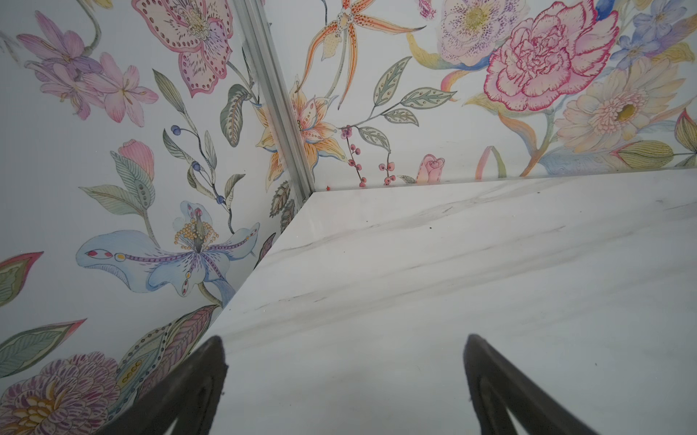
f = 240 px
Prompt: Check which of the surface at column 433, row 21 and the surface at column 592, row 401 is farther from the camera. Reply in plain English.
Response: Between the surface at column 433, row 21 and the surface at column 592, row 401, the greater distance from the camera belongs to the surface at column 433, row 21.

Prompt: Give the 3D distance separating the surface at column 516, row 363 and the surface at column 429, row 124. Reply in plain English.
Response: The 3D distance between the surface at column 516, row 363 and the surface at column 429, row 124 comes to 36.9 cm.

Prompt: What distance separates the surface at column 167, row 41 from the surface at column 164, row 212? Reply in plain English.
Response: As the crow flies, the surface at column 167, row 41 to the surface at column 164, row 212 is 20.2 cm.

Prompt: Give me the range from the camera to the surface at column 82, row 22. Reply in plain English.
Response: The photo places the surface at column 82, row 22 at a depth of 23.4 cm.

